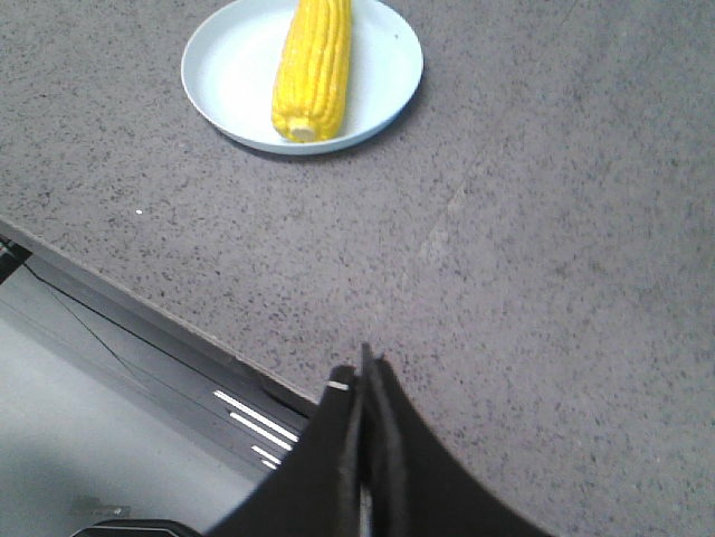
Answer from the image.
Is the plate at <385, 94> nearer the camera than the spot at <492, 333>, or is it the reverse?
Answer: That would be the spot at <492, 333>.
Depth reading at the spot at <69, 415>? In metres, please.
Answer: I'd say 0.981 m.
Could you figure out which of the spot at <76, 191> and the spot at <436, 388> is farther away?
Answer: That would be the spot at <76, 191>.
